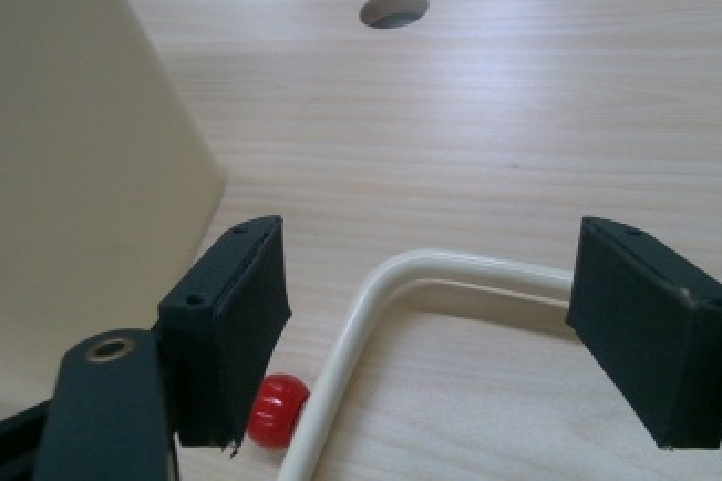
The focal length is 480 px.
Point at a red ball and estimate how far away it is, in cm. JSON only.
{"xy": [282, 391], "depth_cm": 16.6}
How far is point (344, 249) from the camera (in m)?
0.222
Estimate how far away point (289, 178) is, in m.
0.256
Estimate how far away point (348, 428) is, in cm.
17.5
